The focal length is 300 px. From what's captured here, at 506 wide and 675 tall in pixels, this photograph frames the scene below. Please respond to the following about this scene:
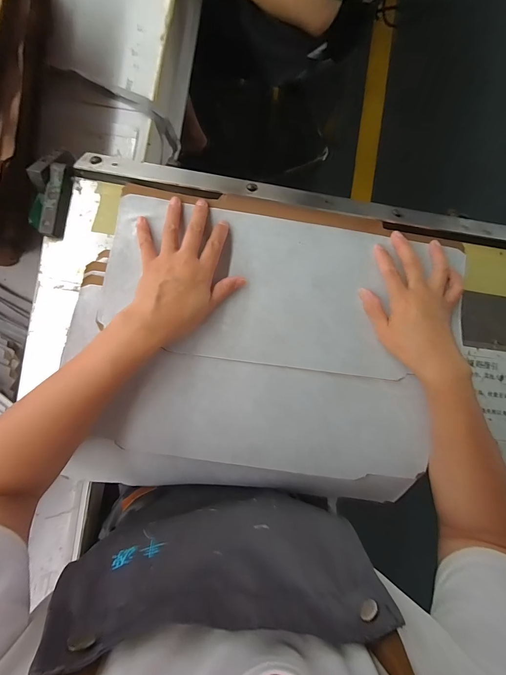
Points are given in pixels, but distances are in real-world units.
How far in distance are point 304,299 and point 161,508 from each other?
0.306 meters

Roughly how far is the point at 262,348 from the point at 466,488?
0.259m

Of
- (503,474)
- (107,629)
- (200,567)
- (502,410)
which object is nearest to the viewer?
(107,629)

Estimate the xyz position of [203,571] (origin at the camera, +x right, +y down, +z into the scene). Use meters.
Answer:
(-0.038, 0.182, 0.231)

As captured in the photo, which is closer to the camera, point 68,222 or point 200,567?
point 200,567

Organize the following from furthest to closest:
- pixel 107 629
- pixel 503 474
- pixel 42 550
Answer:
pixel 42 550 → pixel 503 474 → pixel 107 629

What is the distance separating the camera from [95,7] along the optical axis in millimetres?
464

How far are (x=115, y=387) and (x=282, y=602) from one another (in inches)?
8.73

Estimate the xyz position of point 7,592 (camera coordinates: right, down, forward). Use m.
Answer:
(-0.167, 0.173, 0.202)

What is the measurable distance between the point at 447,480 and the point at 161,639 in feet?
1.007

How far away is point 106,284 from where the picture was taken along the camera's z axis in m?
0.337

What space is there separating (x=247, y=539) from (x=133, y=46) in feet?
2.272

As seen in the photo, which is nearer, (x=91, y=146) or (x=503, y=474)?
(x=503, y=474)

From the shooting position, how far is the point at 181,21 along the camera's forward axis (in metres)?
0.518

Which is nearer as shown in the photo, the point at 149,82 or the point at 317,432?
the point at 317,432

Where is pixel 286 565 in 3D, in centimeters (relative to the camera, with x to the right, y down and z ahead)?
(2.8, 19.2, 25.0)

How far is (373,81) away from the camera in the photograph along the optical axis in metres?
1.178

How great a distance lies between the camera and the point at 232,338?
33.8 cm

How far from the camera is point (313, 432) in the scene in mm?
355

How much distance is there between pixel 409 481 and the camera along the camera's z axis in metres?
0.364

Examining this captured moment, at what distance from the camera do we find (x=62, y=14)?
1.506 feet

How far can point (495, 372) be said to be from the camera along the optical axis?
1.227 feet

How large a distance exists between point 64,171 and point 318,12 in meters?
0.485
